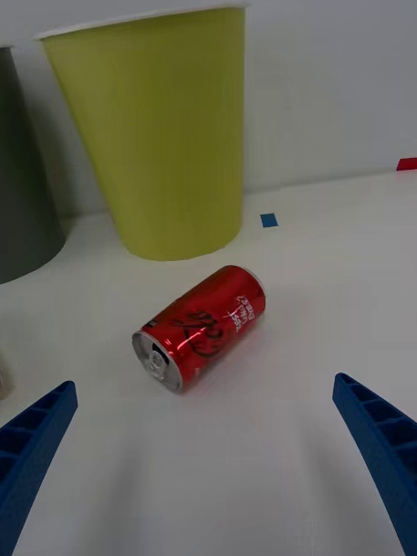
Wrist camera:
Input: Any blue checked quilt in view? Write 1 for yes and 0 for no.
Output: 0
Input: Straight-line distance, the spot at pixel (325, 477) to the spot at pixel (85, 80) (centimetres)? Round it.
Output: Best guess: 35 cm.
Input: Where in the image do you see a shiny red can, and how far from the camera (in centimetres)?
Output: (202, 326), 25 cm
Input: Would the light green bin at (161, 128) be more than 10 cm from the camera in this shot? Write 1 for yes and 0 for no.
Output: 1
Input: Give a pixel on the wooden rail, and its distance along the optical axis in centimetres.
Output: I'd need a view that shows the wooden rail, and this one doesn't.
Input: Where along the depth axis is the spot at pixel (368, 396), counting from the camera (centimetres)? Round it.
Output: Maybe 13 cm.
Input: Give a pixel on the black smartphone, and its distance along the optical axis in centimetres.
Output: This photo doesn't show any black smartphone.
